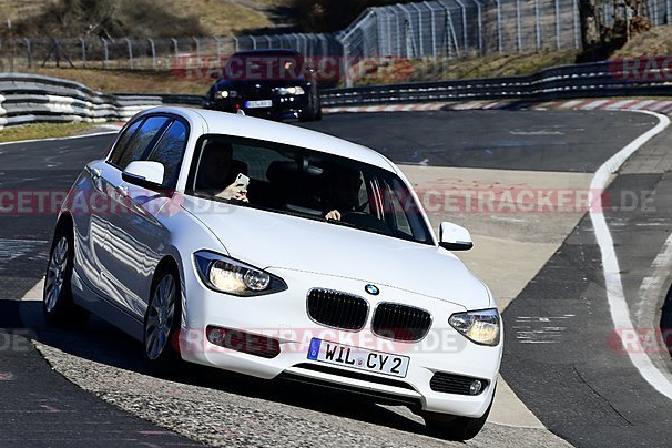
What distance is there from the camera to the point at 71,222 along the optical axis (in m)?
20.2

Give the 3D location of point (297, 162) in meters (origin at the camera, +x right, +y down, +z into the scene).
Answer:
(-0.25, -0.40, 18.28)

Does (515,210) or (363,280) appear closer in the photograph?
(363,280)

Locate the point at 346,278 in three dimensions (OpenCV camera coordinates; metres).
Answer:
(0.06, 0.30, 15.45)

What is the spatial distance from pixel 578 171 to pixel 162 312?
27.3 metres

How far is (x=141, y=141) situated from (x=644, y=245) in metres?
13.4

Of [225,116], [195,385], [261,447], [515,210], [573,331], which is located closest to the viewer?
[261,447]

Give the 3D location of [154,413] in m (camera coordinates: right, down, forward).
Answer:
(-0.91, 0.95, 14.22)

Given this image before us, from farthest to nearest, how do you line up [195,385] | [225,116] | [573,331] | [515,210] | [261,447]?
1. [515,210]
2. [573,331]
3. [225,116]
4. [195,385]
5. [261,447]

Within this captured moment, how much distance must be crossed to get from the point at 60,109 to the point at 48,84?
74.0 inches

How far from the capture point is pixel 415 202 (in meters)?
18.7

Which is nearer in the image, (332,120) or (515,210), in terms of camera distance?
(515,210)

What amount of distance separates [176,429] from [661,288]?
14.9 meters

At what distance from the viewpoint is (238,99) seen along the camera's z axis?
54.3 metres

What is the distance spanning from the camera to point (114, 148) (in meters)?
20.8

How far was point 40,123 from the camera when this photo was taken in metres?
63.9

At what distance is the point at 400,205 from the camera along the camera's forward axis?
18.6 m

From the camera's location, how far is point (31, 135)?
58610 mm

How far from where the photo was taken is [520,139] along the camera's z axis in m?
53.1

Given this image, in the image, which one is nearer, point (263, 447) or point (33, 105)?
point (263, 447)

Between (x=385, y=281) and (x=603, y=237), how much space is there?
17922 millimetres

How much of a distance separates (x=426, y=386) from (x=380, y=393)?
0.29 m

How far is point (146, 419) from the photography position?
14.0m
